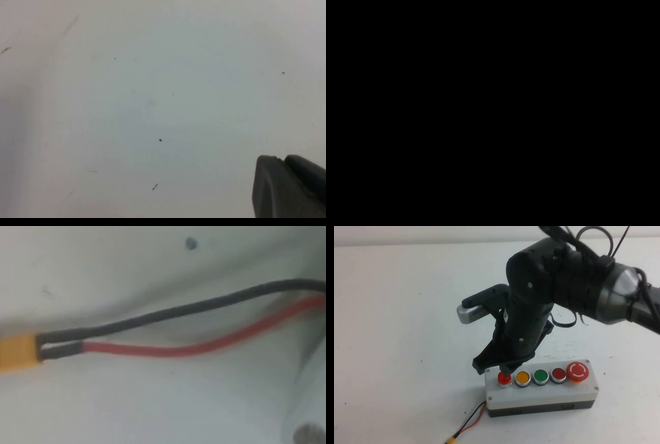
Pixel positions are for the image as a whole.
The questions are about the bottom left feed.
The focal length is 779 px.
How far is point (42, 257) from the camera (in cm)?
23.8
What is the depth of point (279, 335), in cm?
23.6
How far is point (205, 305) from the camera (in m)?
0.233
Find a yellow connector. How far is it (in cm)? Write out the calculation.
Location: (12, 356)
Edges: (10, 336), (14, 371)
Span in the image = √((14 - 10)² + (371 - 336)²) = 35 px
Physical span ≈ 1.1 cm
Depth = focal length · physical span / span in the image = 779 · 1.1 / 35 = 24.5 cm
